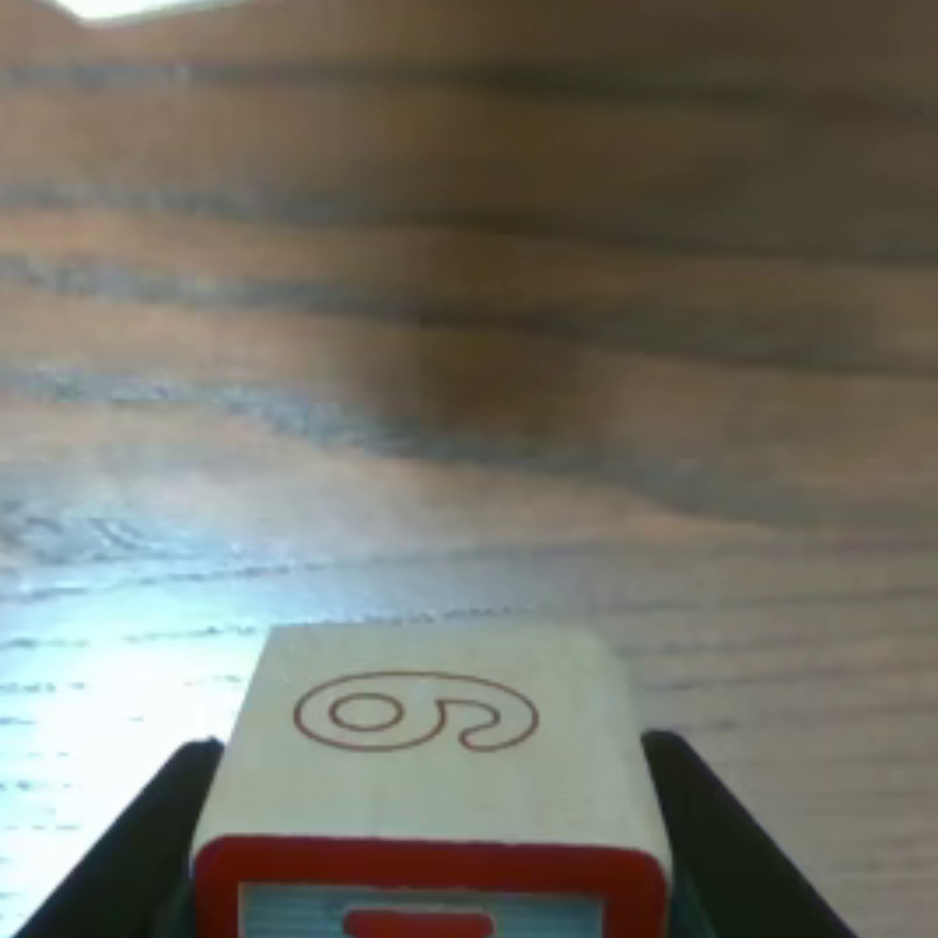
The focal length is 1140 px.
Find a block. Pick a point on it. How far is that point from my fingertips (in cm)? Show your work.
Where the fingertips would meet: at (407, 829), depth ≈ 9.5 cm
Block: at (432, 841), depth ≈ 7.0 cm
Ahead = object depth - fingertip depth = 7.0 - 9.5 = -2.5 cm
Right of the fingertips ≈ 0.2 cm
Down from the fingertips ≈ -0.8 cm
Straight-line distance = √(ahead² + right² + down²) = √((-2.5)² + 0.2² + (-0.8)²) = 2.6 cm
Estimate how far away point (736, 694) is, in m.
0.151
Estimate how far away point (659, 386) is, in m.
0.146
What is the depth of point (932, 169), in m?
0.142
